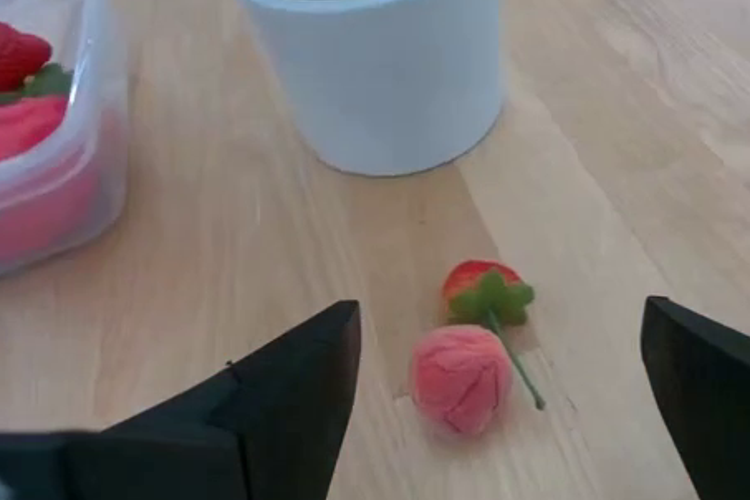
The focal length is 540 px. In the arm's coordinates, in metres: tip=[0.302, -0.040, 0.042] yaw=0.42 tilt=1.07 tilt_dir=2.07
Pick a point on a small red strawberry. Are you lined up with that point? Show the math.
Small red strawberry: pixel (487, 295)
Spot straight below the gripper: (511, 408)
Offset right in the picture ~ -0.005 m
Offset up in the picture ~ 0.032 m
Picture right, in the arm's axes = (cos(yaw), sin(yaw)) = (cos(0.42), sin(0.42)) = (0.913, 0.408)
Picture up, in the arm's axes = (-sin(yaw), cos(yaw)) = (-0.408, 0.913)
Move = offset right * picture right + offset up * picture up = -0.005 * (0.913, 0.408) + 0.032 * (-0.408, 0.913) = (-0.018, 0.027) m
Target = tip + move = (0.302, -0.040) + (-0.018, 0.027) = (0.284, -0.013) m
Length of the move = sqrt((-0.018)**2 + 0.027**2) = 0.032 m
Lined up (within 0.02 m)? 0.032 >= 0.02, so no
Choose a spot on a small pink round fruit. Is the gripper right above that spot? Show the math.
Small pink round fruit: pixel (462, 366)
Spot straight below the gripper: (511, 408)
Offset right in the picture ~ -0.011 m
Offset up in the picture ~ 0.007 m
Picture right, in the arm's axes = (cos(yaw), sin(yaw)) = (cos(0.42), sin(0.42)) = (0.913, 0.408)
Picture up, in the arm's axes = (-sin(yaw), cos(yaw)) = (-0.408, 0.913)
Move = offset right * picture right + offset up * picture up = -0.011 * (0.913, 0.408) + 0.007 * (-0.408, 0.913) = (-0.013, 0.002) m
Target = tip + move = (0.302, -0.040) + (-0.013, 0.002) = (0.289, -0.038) m
Length of the move = sqrt((-0.013)**2 + 0.002**2) = 0.013 m
Lined up (within 0.02 m)? 0.013 < 0.02, so yes
